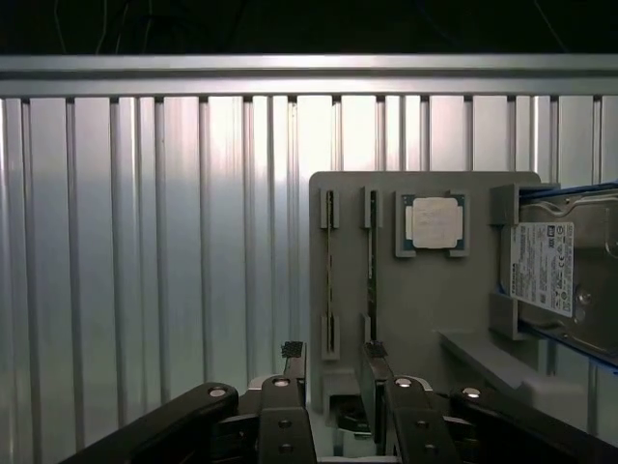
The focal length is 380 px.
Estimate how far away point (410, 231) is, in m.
0.324
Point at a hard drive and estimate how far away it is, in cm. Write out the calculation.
Pixel: (558, 268)
Endpoints: (559, 189), (559, 339)
Size in pixels = 339 - 189 = 150 px
True size ≈ 10.4 cm
Depth = focal length * true size / size in pixels = 380 * 10.4 / 150 = 26.3 cm
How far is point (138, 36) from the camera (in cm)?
115.1
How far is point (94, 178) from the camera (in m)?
0.340
